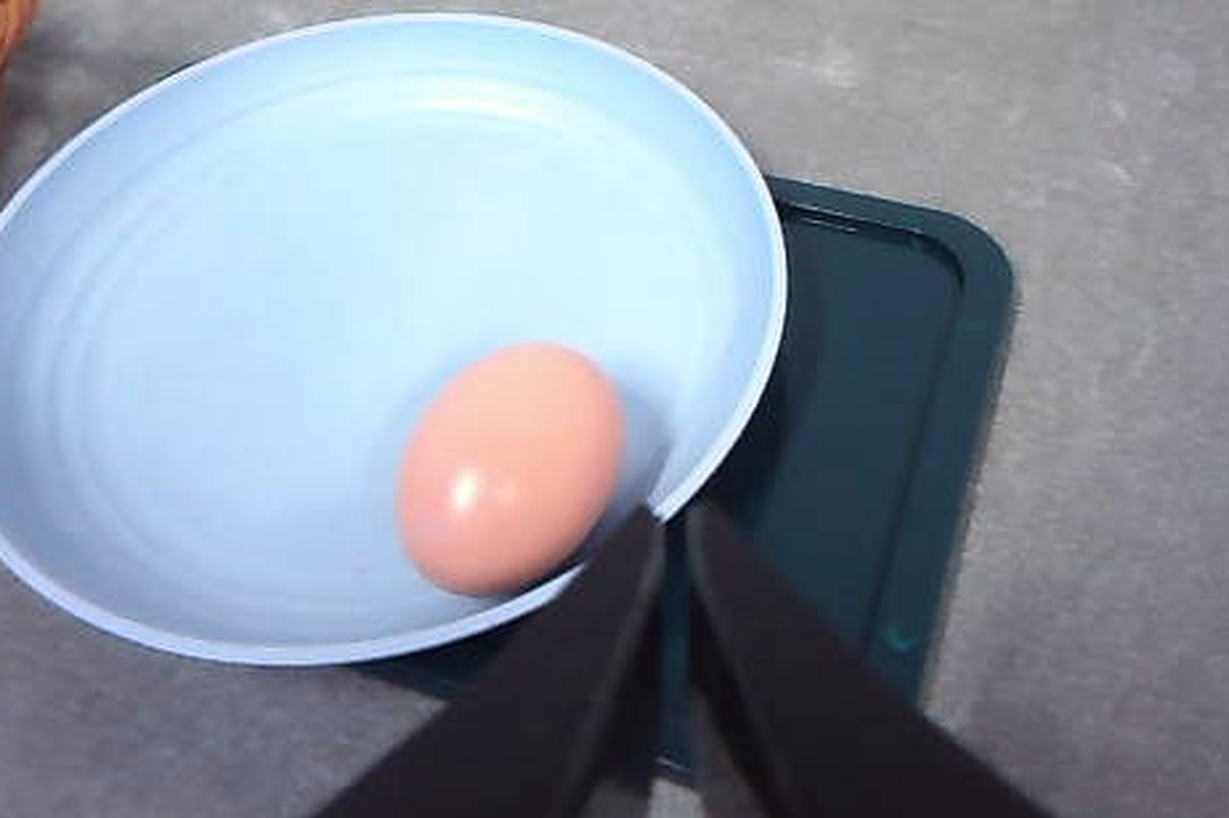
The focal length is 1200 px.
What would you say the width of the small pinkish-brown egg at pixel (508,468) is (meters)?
0.04 meters
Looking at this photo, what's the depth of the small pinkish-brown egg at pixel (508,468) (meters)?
0.24 meters
